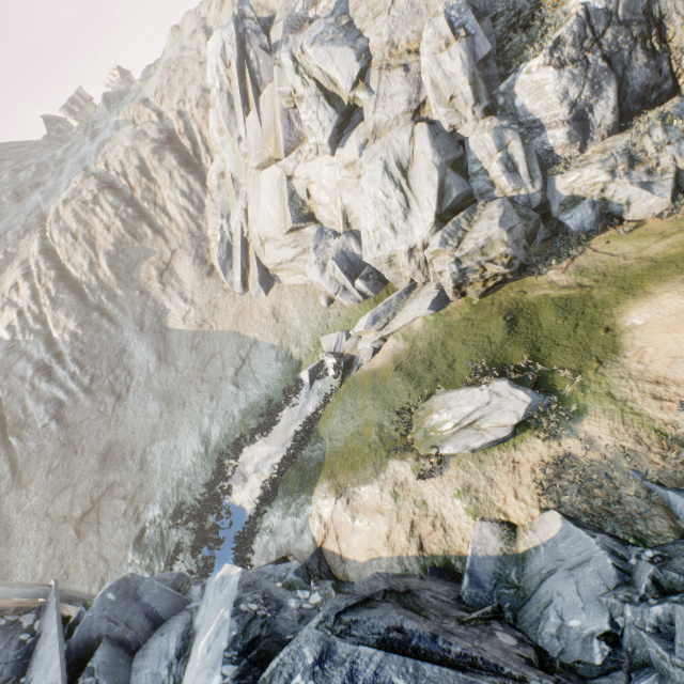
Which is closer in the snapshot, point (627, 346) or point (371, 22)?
point (627, 346)

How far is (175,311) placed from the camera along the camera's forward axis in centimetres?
2739

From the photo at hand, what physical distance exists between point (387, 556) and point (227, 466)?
470 inches

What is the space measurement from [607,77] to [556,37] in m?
2.14

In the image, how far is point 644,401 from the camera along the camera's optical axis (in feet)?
25.9

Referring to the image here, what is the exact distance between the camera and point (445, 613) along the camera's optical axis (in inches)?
219

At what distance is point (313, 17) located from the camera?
58.5 ft

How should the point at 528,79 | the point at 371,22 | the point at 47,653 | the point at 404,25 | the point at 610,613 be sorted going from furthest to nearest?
1. the point at 371,22
2. the point at 404,25
3. the point at 528,79
4. the point at 47,653
5. the point at 610,613

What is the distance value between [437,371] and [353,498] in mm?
5293

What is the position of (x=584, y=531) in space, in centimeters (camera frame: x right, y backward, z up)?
(441, -623, -346)

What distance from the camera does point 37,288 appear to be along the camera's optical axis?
33406 millimetres

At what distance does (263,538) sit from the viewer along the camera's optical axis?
14.4 meters

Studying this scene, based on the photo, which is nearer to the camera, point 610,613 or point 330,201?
point 610,613

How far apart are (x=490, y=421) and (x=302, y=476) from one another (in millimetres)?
8342

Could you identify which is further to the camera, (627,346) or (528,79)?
(528,79)

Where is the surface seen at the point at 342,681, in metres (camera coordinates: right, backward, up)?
(0.01, -4.52, -4.48)

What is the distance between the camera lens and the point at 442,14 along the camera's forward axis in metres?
12.2

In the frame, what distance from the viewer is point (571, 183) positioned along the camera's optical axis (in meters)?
11.8

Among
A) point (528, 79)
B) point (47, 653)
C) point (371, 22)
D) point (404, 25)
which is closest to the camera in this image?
point (47, 653)

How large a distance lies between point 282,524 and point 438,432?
7723 mm

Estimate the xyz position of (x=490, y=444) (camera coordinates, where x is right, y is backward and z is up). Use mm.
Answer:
(4102, -9477, -2828)

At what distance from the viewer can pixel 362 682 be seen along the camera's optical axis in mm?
4395

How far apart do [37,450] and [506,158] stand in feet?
113
